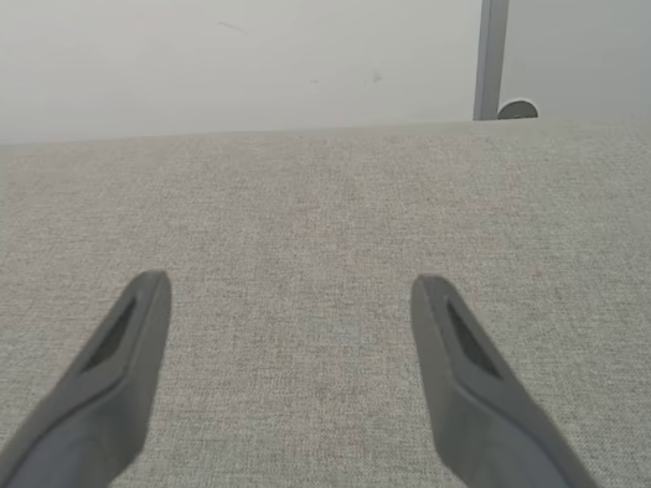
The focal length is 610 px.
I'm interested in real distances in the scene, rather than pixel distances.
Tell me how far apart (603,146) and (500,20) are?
0.307 meters

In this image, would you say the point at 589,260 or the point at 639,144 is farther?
the point at 639,144

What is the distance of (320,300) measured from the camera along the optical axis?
265mm

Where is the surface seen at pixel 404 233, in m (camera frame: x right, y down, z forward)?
(0.038, -0.005, 0.302)

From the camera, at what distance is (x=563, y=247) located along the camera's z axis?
0.951ft

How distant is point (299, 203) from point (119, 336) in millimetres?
238

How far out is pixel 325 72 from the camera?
2.064 ft

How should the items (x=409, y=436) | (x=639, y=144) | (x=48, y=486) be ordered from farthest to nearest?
1. (x=639, y=144)
2. (x=409, y=436)
3. (x=48, y=486)

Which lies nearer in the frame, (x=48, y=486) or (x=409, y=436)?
(x=48, y=486)

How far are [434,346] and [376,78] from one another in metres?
0.569

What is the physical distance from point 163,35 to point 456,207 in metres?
0.419

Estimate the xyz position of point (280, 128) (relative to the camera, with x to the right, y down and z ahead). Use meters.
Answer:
(-0.049, -0.126, 0.665)

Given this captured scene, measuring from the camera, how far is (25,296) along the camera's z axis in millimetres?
276

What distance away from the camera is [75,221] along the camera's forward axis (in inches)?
12.80

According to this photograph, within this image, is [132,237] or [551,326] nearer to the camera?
[551,326]

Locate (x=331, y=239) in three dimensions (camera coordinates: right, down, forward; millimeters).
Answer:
(3, -2, 299)

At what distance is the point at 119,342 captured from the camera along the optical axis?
0.092 meters

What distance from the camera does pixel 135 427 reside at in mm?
87

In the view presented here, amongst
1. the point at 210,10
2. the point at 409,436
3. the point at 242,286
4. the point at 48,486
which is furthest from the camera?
the point at 210,10

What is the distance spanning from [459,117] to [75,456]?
626 mm

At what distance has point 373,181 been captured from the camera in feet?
1.127

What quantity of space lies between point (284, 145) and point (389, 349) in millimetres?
188

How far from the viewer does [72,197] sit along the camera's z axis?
1.141ft
